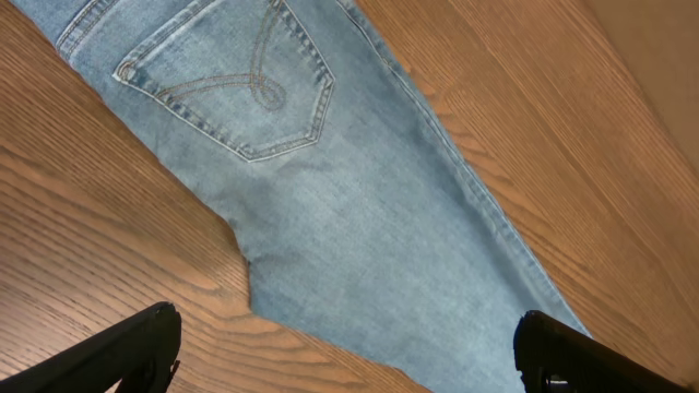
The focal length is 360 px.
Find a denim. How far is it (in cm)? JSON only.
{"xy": [258, 87], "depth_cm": 31.4}
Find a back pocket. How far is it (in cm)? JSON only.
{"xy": [229, 64], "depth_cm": 30.4}
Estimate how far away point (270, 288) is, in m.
0.325
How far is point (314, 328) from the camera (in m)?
0.342
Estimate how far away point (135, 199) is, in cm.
28.4
